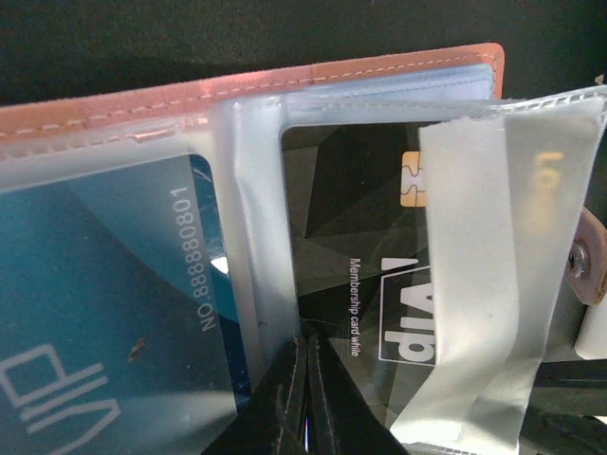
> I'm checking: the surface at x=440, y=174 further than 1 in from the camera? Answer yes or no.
Yes
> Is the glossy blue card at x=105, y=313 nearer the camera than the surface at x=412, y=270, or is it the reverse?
The glossy blue card at x=105, y=313
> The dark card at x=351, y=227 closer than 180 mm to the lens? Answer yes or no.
Yes
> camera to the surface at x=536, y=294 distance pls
7.9 cm
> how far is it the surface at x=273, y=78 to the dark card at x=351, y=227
3.2 cm
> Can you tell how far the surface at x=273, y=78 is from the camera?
6.4 cm
